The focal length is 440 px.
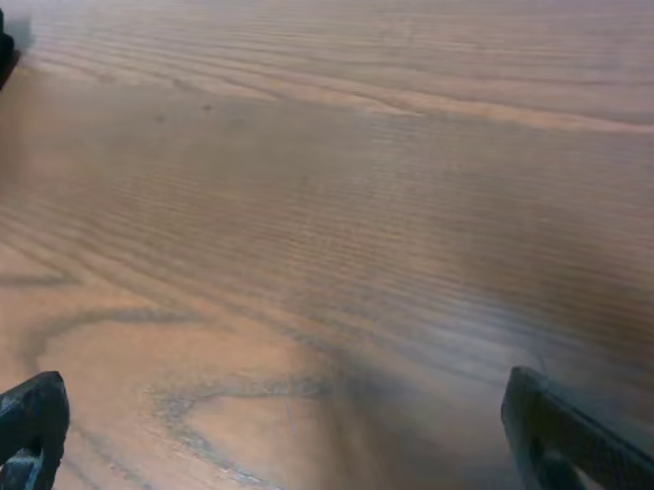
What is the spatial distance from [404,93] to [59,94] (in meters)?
0.30

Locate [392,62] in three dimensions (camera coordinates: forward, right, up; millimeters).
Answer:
(339, 49, 138)

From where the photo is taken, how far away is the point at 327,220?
25.8 cm

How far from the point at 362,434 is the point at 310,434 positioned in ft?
0.07

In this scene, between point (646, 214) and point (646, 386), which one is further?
point (646, 214)

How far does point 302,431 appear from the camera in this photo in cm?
19.2

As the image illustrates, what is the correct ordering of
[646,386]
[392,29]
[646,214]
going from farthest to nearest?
[392,29], [646,214], [646,386]

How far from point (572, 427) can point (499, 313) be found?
0.14 m

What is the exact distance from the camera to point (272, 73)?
0.35 meters

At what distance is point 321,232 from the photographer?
253 millimetres

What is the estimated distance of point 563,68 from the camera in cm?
31.2

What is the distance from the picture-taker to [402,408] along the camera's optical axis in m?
0.20

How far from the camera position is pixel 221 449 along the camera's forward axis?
0.19 metres

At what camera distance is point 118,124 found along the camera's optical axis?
33.5 centimetres

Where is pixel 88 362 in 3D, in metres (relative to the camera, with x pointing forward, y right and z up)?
(0.220, -0.125, -0.062)

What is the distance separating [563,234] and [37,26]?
0.55 m

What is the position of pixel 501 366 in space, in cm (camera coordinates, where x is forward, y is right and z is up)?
(20.1, 7.5, -5.3)

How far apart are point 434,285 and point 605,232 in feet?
0.29

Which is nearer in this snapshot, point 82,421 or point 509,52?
point 82,421

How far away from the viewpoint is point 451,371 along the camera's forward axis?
202 millimetres

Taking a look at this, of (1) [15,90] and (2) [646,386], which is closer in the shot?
(2) [646,386]

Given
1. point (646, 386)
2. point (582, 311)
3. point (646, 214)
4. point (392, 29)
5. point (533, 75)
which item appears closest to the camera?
point (646, 386)

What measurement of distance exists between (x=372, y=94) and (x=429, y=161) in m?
0.08
